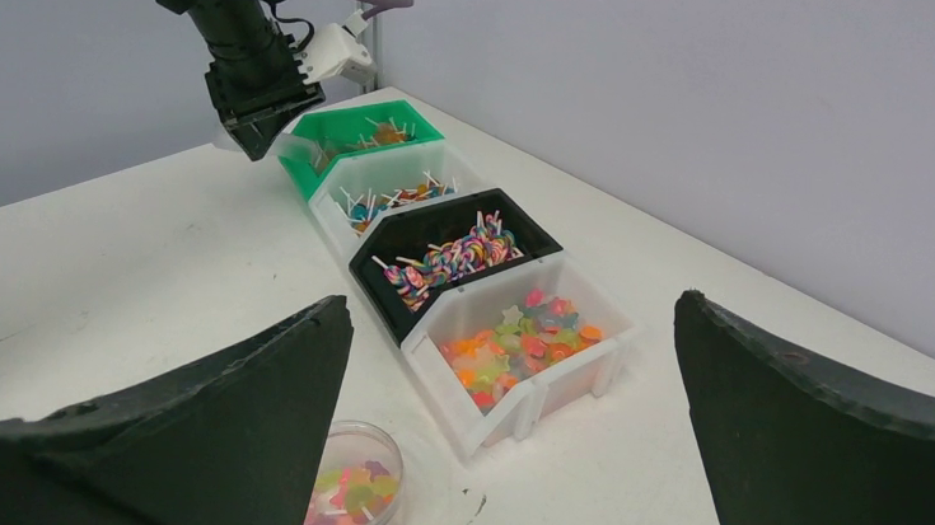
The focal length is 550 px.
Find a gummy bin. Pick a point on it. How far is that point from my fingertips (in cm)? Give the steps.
Where the fingertips would meet: pixel (511, 306), depth: about 14.9 cm
Gummy bin: pixel (464, 312), depth: about 49.8 cm
Ahead = object depth - fingertip depth = 49.8 - 14.9 = 34.9 cm
Right of the fingertips: about -4.5 cm
Down from the fingertips: about 4.7 cm
Straight-line distance = sqrt(ahead^2 + right^2 + down^2) = sqrt(34.9^2 + (-4.5)^2 + 4.7^2) = 35.5 cm
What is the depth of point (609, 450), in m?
0.468
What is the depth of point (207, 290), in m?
0.550
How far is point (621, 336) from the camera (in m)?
0.475
